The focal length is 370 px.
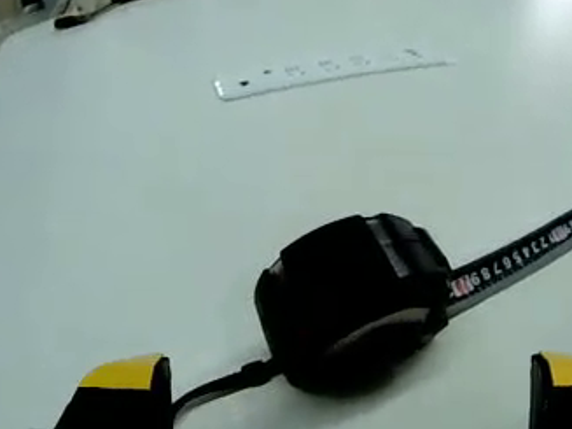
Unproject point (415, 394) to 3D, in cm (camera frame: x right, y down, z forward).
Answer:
(6.2, 9.6, 17.0)

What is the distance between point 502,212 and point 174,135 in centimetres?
28.9

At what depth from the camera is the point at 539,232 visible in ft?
0.718

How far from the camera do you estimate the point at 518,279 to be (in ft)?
0.681

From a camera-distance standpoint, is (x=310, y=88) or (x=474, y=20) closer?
(x=310, y=88)

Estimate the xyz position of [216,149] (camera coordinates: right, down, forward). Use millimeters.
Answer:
(-61, -53, 310)

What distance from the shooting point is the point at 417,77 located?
1.301ft

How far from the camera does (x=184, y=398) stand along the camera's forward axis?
0.174 m

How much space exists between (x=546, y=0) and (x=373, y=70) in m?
1.039

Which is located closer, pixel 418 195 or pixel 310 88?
pixel 418 195

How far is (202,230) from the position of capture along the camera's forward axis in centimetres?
25.3

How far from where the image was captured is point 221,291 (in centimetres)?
22.1

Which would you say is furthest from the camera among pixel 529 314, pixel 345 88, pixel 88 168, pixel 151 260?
pixel 345 88

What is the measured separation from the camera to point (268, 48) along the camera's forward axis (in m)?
0.450

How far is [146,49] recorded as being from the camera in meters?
0.470

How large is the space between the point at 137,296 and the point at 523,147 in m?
0.356

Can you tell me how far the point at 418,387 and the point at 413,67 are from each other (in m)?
0.379
